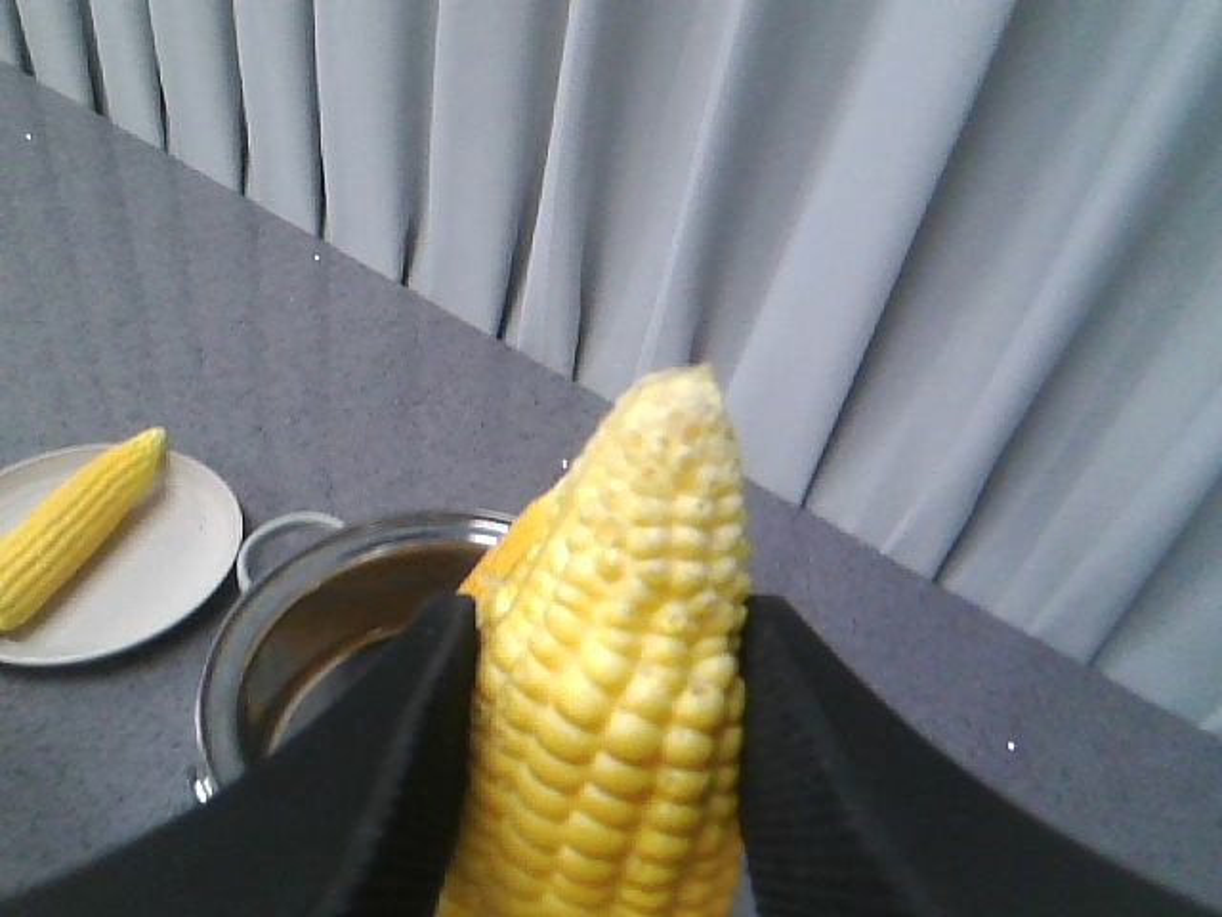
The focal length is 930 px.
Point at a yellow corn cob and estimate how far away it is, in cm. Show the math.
Location: (62, 533)
Edges: (48, 496), (98, 546)
Size in pixels = √((98 − 48)² + (546 − 496)²) = 71 px
Physical size ≈ 4.6 cm
Distance = focal length × physical size / size in pixels = 930 × 4.6 / 71 = 60.3 cm
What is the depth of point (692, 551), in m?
0.107
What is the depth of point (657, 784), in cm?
10.5
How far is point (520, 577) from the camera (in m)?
0.115
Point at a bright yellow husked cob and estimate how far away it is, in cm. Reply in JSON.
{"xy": [600, 810], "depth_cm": 10.4}
